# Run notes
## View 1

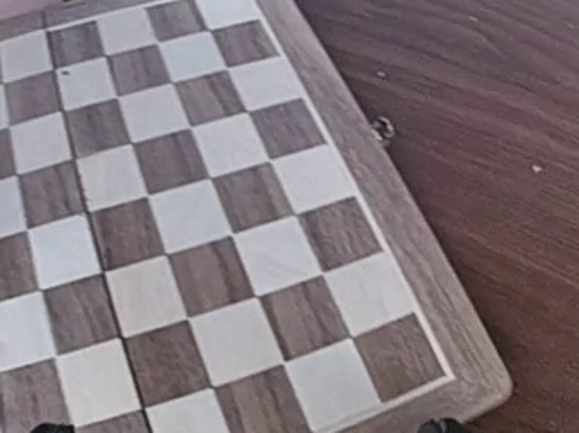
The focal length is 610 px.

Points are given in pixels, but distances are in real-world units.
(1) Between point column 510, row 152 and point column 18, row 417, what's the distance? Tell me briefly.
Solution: Roughly 11.2 inches in a straight line.
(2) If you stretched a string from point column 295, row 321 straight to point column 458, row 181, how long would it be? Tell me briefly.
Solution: Around 5.0 inches, point to point.
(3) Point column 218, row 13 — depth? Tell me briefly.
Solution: Close to 13.0 inches.
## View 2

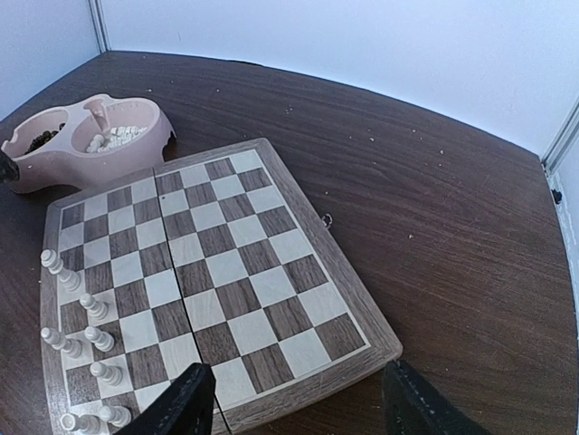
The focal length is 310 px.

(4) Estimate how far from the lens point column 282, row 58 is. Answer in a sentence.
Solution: I'd estimate 23.0 inches.
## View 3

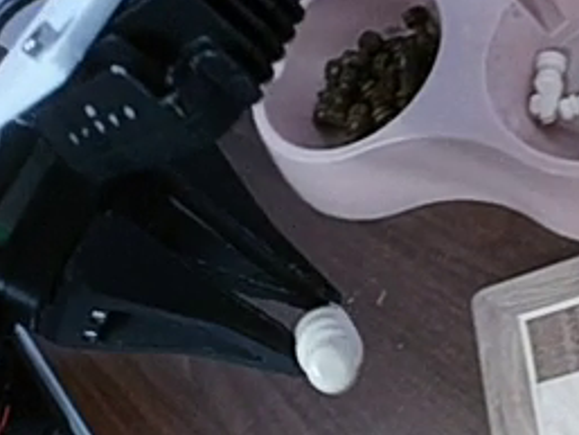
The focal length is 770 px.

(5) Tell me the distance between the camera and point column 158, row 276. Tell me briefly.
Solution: 7.4 inches.
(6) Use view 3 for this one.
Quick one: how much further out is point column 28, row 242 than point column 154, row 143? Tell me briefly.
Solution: by 1.6 inches
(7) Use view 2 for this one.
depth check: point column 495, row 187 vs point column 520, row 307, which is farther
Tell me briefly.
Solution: Point column 495, row 187, by depth.
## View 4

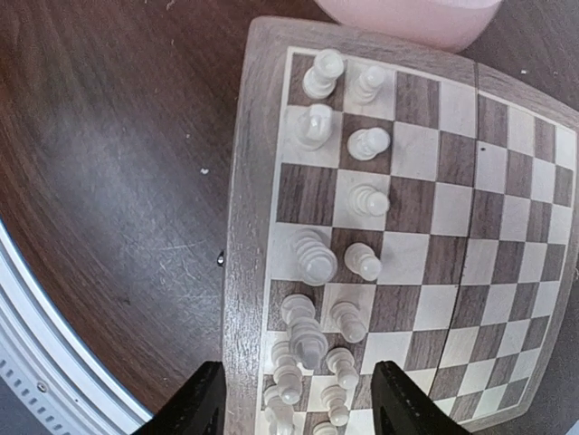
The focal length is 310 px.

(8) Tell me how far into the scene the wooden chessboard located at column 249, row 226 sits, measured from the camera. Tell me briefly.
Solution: Somewhere near 6.2 inches.
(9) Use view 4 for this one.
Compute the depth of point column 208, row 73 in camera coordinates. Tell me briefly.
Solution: Close to 6.7 inches.
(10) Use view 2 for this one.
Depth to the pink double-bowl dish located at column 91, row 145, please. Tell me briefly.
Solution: 14.1 inches or so.
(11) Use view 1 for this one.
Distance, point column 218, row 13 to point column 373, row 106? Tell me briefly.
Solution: About 4.1 inches, straight-line.
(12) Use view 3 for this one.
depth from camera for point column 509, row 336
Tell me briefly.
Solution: Estimated at 13.4 inches.
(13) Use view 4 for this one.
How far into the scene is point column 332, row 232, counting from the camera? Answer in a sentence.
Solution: It's 6.3 inches away.
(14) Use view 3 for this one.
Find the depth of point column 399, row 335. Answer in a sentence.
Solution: I'd estimate 15.9 inches.
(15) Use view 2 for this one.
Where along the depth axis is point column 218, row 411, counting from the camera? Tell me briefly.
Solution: Approximately 7.0 inches.
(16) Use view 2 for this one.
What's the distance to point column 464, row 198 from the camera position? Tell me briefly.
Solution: Estimated at 14.4 inches.
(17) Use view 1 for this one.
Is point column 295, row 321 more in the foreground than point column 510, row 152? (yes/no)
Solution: yes
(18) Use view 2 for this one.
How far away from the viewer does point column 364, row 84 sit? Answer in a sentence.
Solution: Point column 364, row 84 sits about 22.0 inches away.
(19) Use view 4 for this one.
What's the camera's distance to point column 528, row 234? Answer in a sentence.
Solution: That's 6.9 inches.
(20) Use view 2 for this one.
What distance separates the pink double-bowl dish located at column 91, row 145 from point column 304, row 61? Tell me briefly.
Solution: roughly 16.9 inches
